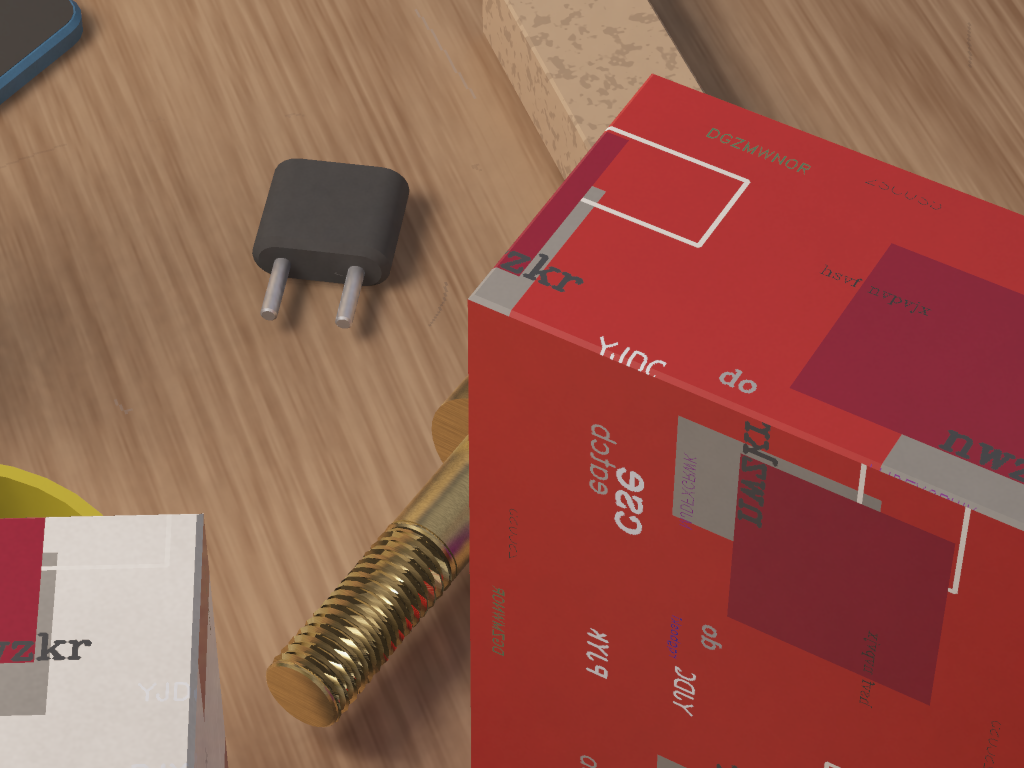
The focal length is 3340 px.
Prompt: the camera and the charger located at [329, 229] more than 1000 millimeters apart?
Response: no

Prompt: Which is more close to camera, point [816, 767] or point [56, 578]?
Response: point [56, 578]

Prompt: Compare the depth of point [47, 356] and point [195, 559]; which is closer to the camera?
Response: point [195, 559]

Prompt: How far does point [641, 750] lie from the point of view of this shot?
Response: 611 millimeters

